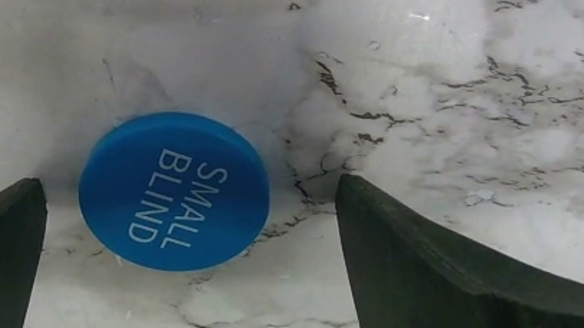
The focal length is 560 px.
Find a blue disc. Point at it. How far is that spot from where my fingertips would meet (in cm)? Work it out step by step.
Where the fingertips would meet: pixel (189, 189), depth ≈ 14.9 cm
Blue disc: pixel (175, 186), depth ≈ 14.5 cm
Forward = object depth - fingertip depth = 14.5 - 14.9 = -0.4 cm
Right of the fingertips ≈ -0.4 cm
Down from the fingertips ≈ -0.1 cm
Straight-line distance = sqrt(forward^2 + right^2 + down^2) = sqrt((-0.4)^2 + (-0.4)^2 + (-0.1)^2) = 0.6 cm
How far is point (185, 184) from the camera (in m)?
0.144
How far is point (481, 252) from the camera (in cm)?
8.9
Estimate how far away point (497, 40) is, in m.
0.128
